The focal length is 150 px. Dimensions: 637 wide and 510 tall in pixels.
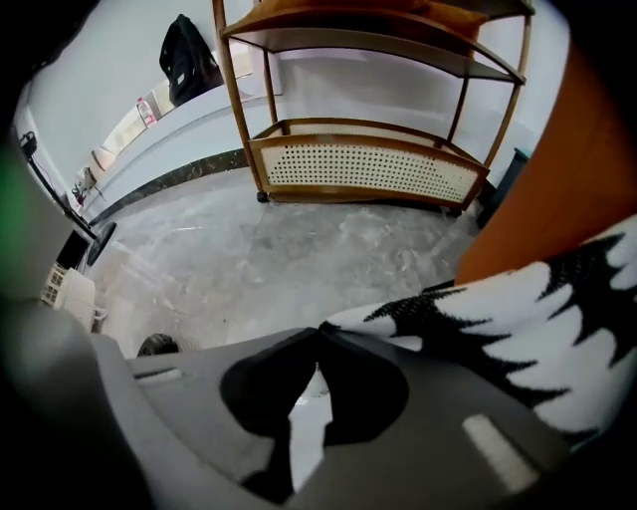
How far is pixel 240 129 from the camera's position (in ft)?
0.898

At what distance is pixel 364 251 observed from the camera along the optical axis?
1.106 feet

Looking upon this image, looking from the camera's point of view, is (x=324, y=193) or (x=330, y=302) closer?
(x=330, y=302)

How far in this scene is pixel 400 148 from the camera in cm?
28.5

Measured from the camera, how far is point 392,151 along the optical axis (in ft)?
0.968

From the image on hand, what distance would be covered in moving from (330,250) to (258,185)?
280 mm

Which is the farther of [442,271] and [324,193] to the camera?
[324,193]

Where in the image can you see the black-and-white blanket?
[528, 319]

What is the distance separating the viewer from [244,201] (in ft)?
1.456

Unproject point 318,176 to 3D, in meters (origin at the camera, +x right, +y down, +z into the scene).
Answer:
(-0.001, -0.199, 0.368)

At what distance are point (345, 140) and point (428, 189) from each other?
0.269 meters

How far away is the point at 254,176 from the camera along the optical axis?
0.372m

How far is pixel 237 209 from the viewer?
0.425 m

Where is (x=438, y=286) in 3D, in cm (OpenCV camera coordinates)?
(24.3, 6.9, 25.6)

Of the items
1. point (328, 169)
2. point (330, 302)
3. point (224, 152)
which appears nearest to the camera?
point (330, 302)

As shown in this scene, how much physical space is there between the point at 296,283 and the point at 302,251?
3.03 inches

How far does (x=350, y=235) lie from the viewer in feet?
1.188

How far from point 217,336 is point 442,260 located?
1.761ft
